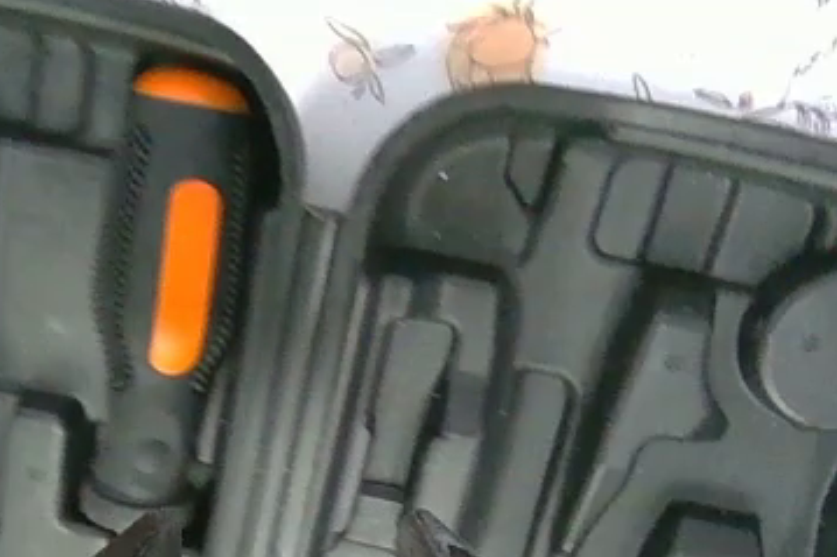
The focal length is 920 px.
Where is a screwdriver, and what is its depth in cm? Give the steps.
Position in the image: (176, 234)
Edges: (97, 288), (236, 308)
Span in the image = sqrt((236 - 97)**2 + (308 - 288)**2) = 140 px
Actual span ~ 2.8 cm
Depth = focal length * actual span / span in the image = 920 * 2.8 / 140 = 18.4 cm
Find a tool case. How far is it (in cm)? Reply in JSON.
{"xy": [693, 362], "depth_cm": 19.0}
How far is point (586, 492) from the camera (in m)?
0.206
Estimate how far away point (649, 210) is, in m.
0.184
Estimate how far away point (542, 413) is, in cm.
19.6
